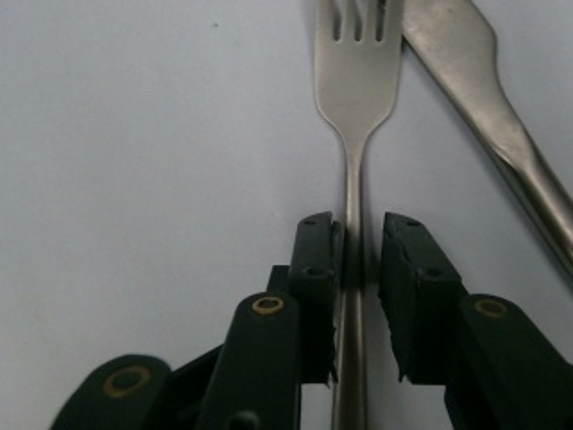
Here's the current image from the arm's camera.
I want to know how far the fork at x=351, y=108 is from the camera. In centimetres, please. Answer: 10.7 centimetres.
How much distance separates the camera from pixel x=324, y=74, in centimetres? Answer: 10.7 centimetres.
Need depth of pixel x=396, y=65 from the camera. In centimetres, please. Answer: 10.5 centimetres.
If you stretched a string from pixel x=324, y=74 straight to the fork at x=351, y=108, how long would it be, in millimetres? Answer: 12 millimetres.
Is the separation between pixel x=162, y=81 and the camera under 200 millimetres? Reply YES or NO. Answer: YES.
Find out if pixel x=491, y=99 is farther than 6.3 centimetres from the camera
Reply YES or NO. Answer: YES.
